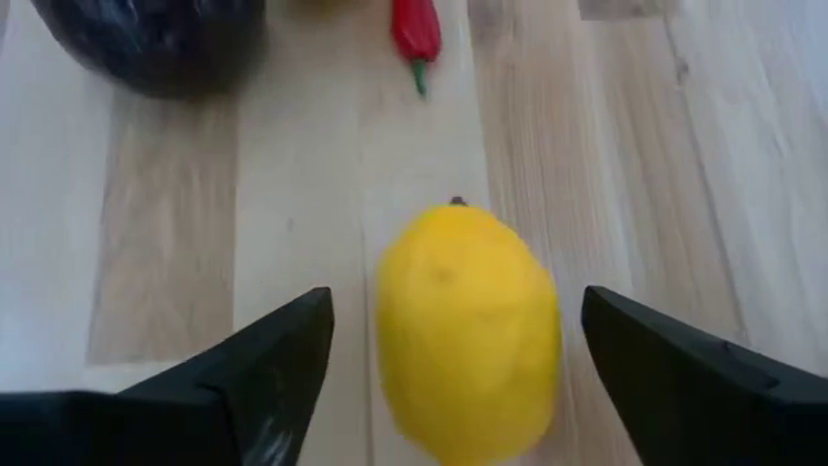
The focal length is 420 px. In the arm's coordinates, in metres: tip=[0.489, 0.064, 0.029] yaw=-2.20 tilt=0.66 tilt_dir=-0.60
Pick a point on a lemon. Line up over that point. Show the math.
Lemon: pixel (467, 329)
Spot straight below the gripper: (461, 306)
Gap right in the image: about 0.000 m
Gap up in the image: about -0.006 m
Image right, in the arm's axes = (cos(yaw), sin(yaw)) = (cos(-2.20), sin(-2.20)) = (-0.589, -0.808)
Image up, in the arm's axes = (-sin(yaw), cos(yaw)) = (0.808, -0.589)
Move = gap right * image right + gap up * image up = 0.000 * (-0.589, -0.808) + (-0.006) * (0.808, -0.589) = (-0.005, 0.004) m
Goal = tip + move = (0.489, 0.064) + (-0.005, 0.004) = (0.484, 0.068) m
Length of the move = sqrt((-0.005)^2 + 0.004^2) = 0.006 m
Lined up already (within 0.02 m)? 0.006 < 0.02, so yes
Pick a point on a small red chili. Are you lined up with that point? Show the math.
Small red chili: pixel (417, 30)
Spot straight below the gripper: (461, 306)
Gap right in the image: about -0.012 m
Gap up in the image: about 0.101 m
Image right, in the arm's axes = (cos(yaw), sin(yaw)) = (cos(-2.20), sin(-2.20)) = (-0.589, -0.808)
Image up, in the arm's axes = (-sin(yaw), cos(yaw)) = (0.808, -0.589)
Move = gap right * image right + gap up * image up = -0.012 * (-0.589, -0.808) + 0.101 * (0.808, -0.589) = (0.089, -0.050) m
Goal = tip + move = (0.489, 0.064) + (0.089, -0.050) = (0.578, 0.014) m
Length of the move = sqrt(0.089^2 + (-0.050)^2) = 0.102 m
Lined up (within 0.02 m)? 0.102 >= 0.02, so no
